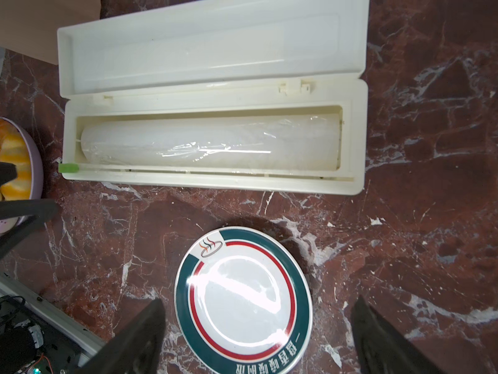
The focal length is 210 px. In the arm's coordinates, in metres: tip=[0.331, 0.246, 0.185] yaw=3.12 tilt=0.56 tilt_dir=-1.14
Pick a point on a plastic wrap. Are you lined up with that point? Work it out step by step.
Plastic wrap: pixel (211, 146)
Spot straight below the gripper: (294, 236)
Error right in the picture ≈ -0.078 m
Error up in the picture ≈ 0.094 m
Picture right, in the arm's axes = (cos(yaw), sin(yaw)) = (cos(3.12), sin(3.12)) = (-1.000, 0.022)
Picture up, in the arm's axes = (-sin(yaw), cos(yaw)) = (-0.022, -1.000)
Move = error right × picture right + error up × picture up = -0.078 × (-1.000, 0.022) + 0.094 × (-0.022, -1.000) = (0.076, -0.096) m
Target = tip + move = (0.331, 0.246) + (0.076, -0.096) = (0.407, 0.150) m
Distance to move = √(0.076² + (-0.096)²) = 0.122 m
Lined up (within 0.02 m)? 0.122 ≥ 0.02, so no
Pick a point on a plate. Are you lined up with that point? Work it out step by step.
Plate: pixel (242, 298)
Spot straight below the gripper: (294, 236)
Error right in the picture ≈ -0.067 m
Error up in the picture ≈ -0.078 m
Picture right, in the arm's axes = (cos(yaw), sin(yaw)) = (cos(3.12), sin(3.12)) = (-1.000, 0.022)
Picture up, in the arm's axes = (-sin(yaw), cos(yaw)) = (-0.022, -1.000)
Move = error right × picture right + error up × picture up = -0.067 × (-1.000, 0.022) + (-0.078) × (-0.022, -1.000) = (0.069, 0.077) m
Target = tip + move = (0.331, 0.246) + (0.069, 0.077) = (0.400, 0.323) m
Distance to move = √(0.069² + 0.077²) = 0.103 m
Lined up (within 0.02 m)? 0.103 ≥ 0.02, so no
